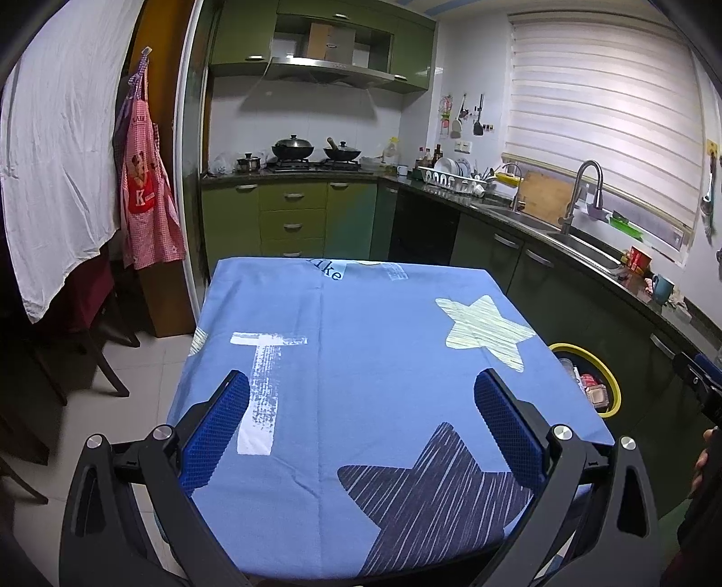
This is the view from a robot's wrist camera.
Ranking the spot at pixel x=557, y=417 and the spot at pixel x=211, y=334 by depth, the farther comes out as the spot at pixel x=211, y=334.
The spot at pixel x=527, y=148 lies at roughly one thousand three hundred fifty-nine millimetres from the camera.
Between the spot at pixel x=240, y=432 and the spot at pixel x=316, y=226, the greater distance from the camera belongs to the spot at pixel x=316, y=226.
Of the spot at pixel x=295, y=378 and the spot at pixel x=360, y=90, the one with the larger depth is the spot at pixel x=360, y=90.
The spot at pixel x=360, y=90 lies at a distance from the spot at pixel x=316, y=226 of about one thousand three hundred fifty-five millimetres.
